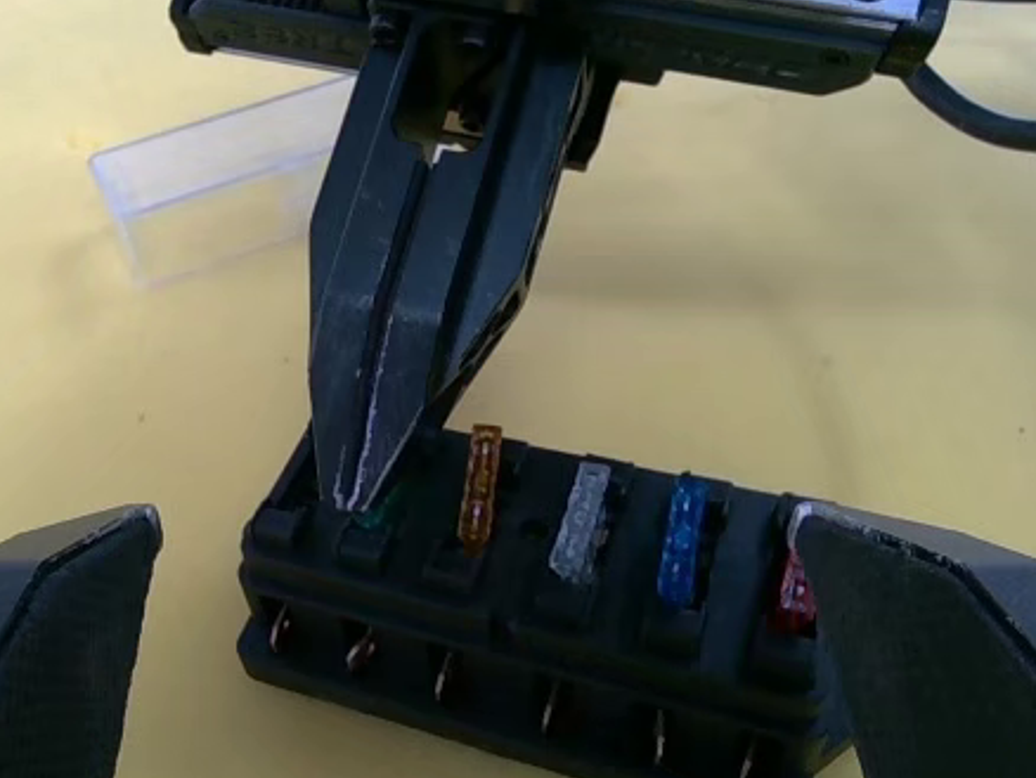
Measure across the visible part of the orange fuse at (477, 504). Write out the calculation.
Actual span ≈ 2.1 cm
Endpoints: (471, 554), (489, 425)
Span in the image = √((489 − 471)² + (554 − 425)²) = 130 px
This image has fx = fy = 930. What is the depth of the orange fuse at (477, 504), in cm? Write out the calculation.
Depth = focal length × actual span ÷ span in the image = 930 × 2.1 ÷ 130 = 15.0 cm
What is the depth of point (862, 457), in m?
0.184
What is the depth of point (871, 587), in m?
0.088
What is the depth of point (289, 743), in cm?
15.8
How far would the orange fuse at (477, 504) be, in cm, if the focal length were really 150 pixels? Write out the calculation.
Depth = focal length × actual span ÷ span in the image = 150 × 2.1 ÷ 130 = 2.4 cm
